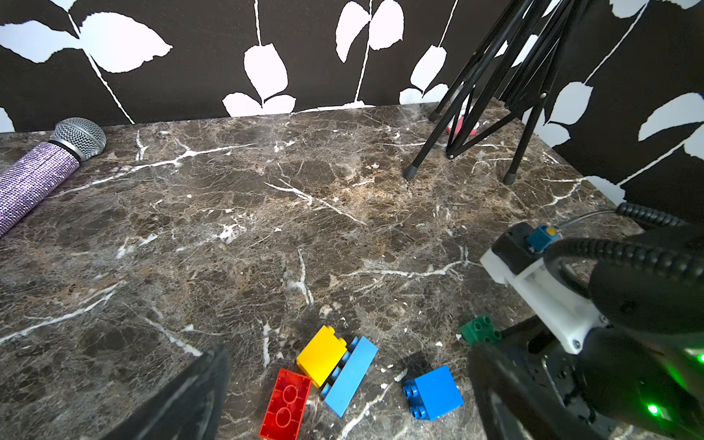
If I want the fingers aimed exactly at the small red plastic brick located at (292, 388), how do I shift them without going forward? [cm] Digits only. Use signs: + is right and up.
[-5.0, -15.0]
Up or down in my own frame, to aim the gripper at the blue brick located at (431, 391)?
down
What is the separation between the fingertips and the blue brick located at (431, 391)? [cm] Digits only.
19.0
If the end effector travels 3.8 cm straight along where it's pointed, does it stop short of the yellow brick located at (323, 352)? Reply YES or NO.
YES
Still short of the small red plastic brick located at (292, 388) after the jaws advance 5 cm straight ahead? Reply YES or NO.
YES
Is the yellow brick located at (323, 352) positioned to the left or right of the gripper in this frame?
left
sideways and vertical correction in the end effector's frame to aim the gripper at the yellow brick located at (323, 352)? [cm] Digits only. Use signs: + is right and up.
[-2.1, -13.0]
